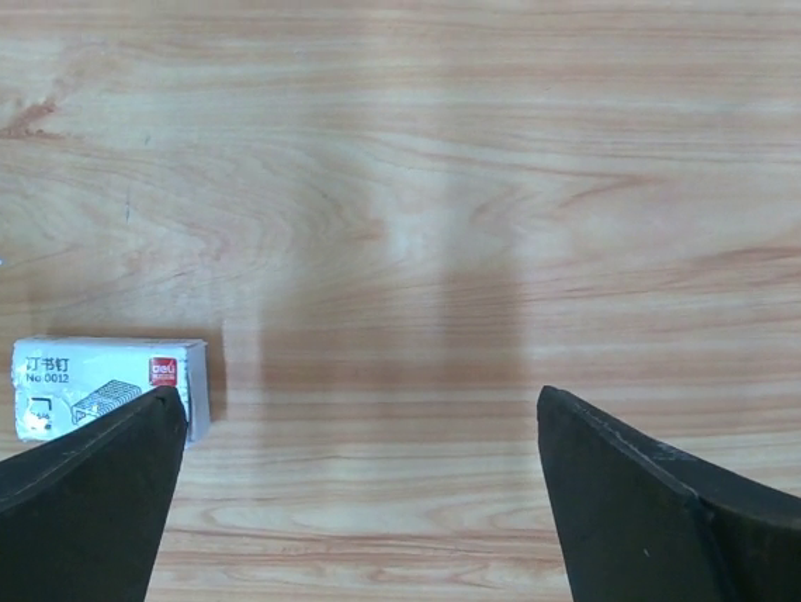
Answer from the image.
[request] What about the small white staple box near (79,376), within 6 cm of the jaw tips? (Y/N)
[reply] N
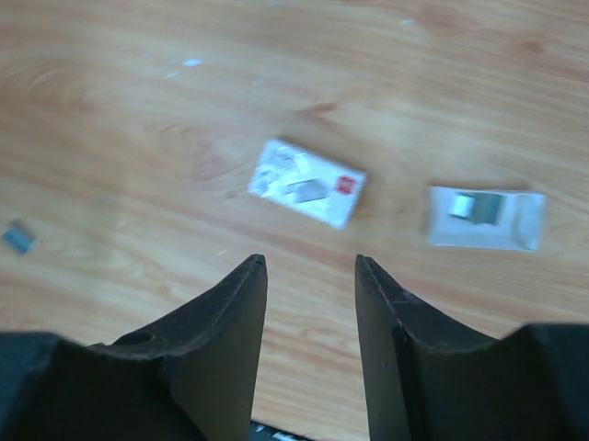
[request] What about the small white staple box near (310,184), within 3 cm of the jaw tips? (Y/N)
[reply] N
